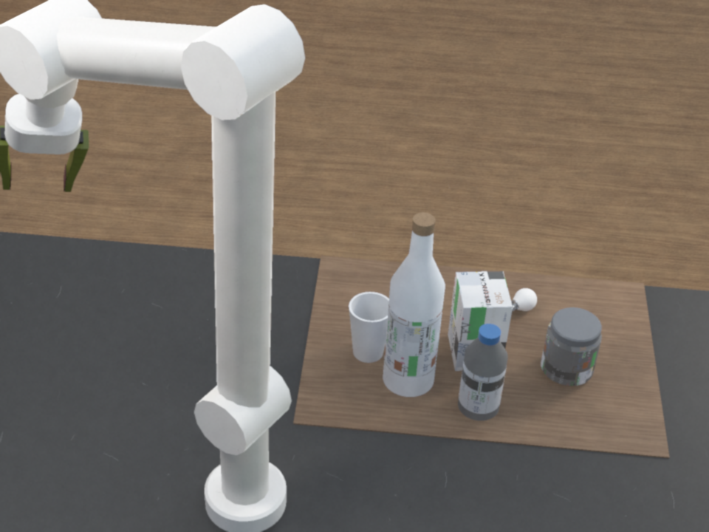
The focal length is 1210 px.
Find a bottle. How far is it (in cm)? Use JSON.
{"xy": [483, 374], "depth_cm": 168.7}
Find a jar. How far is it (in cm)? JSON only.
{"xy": [572, 346], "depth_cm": 175.6}
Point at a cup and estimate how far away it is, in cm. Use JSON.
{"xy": [368, 325], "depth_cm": 176.6}
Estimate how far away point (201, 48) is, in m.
1.130
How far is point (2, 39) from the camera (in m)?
1.229
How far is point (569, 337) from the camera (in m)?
1.749
